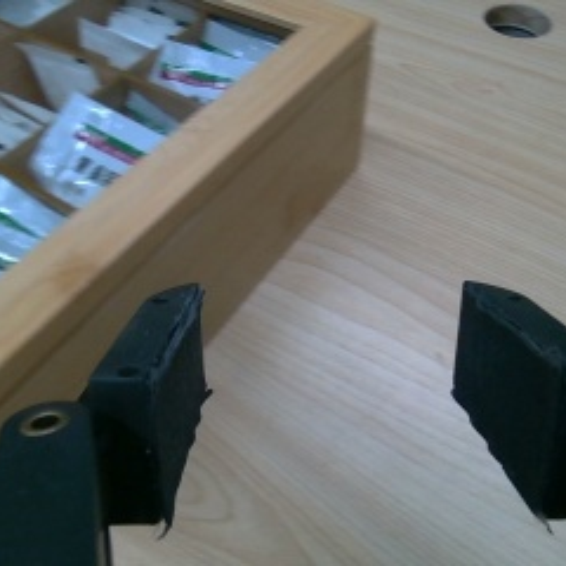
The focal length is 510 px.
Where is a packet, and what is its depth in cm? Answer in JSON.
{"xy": [5, 201], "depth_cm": 18.4}
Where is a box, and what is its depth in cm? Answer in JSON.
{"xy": [199, 218], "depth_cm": 17.8}
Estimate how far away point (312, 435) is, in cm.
20.6
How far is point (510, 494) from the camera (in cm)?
19.1
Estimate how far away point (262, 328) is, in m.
0.235
